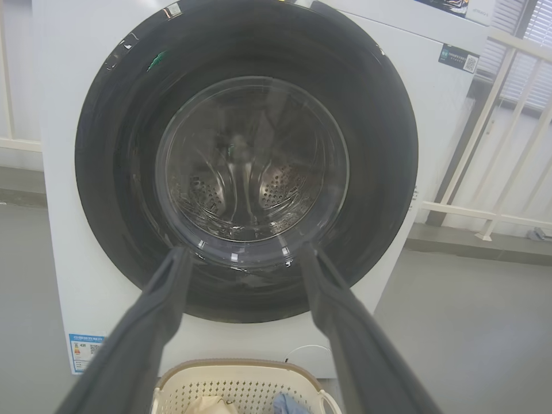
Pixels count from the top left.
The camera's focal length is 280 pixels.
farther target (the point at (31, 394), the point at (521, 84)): The point at (521, 84).
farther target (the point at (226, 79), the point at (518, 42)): The point at (518, 42).
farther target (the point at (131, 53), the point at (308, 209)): The point at (308, 209).
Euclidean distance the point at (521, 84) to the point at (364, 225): 132.5 centimetres.
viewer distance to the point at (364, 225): 45.4 centimetres.
